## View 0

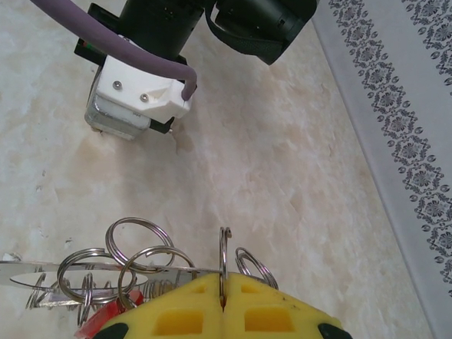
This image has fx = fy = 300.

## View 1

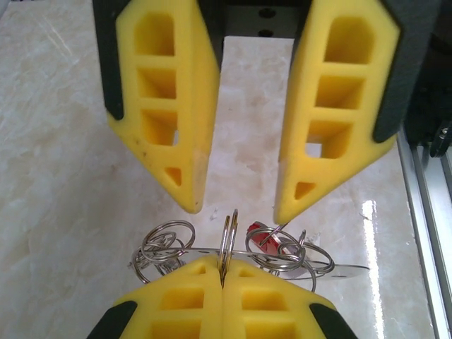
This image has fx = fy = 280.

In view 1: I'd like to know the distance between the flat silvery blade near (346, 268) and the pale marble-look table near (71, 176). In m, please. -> 0.358 m
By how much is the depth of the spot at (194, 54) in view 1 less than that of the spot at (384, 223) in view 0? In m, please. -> 0.500 m
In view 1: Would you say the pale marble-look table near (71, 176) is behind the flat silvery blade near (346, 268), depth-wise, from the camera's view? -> yes
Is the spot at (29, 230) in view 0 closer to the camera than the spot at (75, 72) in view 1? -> yes
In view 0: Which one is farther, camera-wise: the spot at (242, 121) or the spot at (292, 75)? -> the spot at (292, 75)
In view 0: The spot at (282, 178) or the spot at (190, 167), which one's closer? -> the spot at (190, 167)
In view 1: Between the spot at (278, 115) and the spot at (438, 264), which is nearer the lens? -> the spot at (438, 264)
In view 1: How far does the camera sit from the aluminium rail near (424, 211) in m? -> 0.297 m
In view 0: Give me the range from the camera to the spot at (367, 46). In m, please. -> 0.681 m
